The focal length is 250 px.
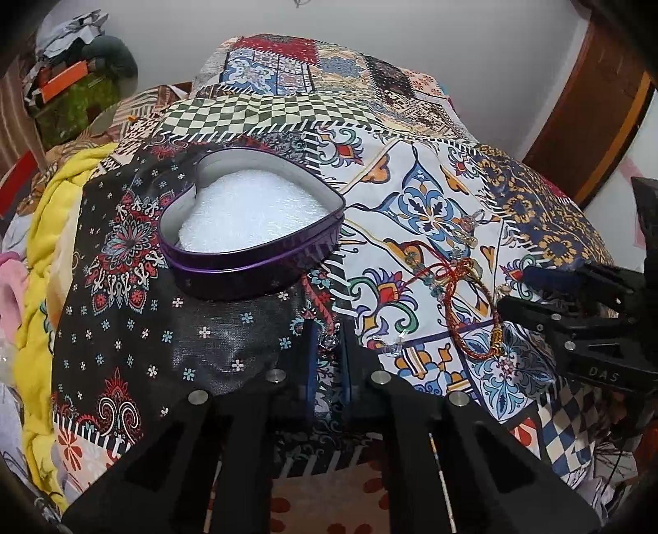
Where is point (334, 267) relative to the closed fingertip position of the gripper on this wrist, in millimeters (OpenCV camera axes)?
(3, -33, 19)

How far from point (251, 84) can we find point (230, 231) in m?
0.456

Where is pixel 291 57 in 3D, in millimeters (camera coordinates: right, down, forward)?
(-101, -543, 491)

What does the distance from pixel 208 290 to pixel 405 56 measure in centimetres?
165.1

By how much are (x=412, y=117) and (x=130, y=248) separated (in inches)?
24.74

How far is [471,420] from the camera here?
5.4 cm

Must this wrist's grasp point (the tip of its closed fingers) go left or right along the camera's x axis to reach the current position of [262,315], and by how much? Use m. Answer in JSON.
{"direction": "left", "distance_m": 0.033}

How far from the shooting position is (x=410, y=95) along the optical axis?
1.896 ft

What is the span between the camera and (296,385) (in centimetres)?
7.7

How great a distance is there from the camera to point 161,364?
9.5 cm

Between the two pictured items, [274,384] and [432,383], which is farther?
[432,383]

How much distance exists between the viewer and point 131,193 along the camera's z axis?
14.6cm

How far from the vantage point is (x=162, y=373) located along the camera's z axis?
0.093 m

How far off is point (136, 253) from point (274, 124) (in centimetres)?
17.0

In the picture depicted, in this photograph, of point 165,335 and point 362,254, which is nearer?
point 165,335

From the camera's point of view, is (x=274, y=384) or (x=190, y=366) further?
(x=190, y=366)

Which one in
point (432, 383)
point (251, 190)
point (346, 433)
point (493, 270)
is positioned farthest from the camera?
point (493, 270)

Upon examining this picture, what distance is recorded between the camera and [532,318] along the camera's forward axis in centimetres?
12.0

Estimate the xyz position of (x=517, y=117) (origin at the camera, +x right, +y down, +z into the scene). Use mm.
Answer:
(1523, -1198, 1360)

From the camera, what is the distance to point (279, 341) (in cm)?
11.3

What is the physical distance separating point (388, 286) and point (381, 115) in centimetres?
23.7

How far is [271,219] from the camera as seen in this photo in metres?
0.133

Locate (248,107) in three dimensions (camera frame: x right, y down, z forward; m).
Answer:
(-0.091, -0.176, 0.233)

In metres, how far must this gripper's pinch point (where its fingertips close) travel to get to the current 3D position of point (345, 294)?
0.023

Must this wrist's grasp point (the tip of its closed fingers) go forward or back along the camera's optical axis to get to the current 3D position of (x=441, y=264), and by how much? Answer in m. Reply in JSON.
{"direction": "forward", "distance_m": 0.040}

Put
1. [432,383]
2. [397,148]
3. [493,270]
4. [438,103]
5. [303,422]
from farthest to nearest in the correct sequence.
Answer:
1. [438,103]
2. [397,148]
3. [493,270]
4. [432,383]
5. [303,422]

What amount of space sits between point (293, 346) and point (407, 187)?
0.174 meters
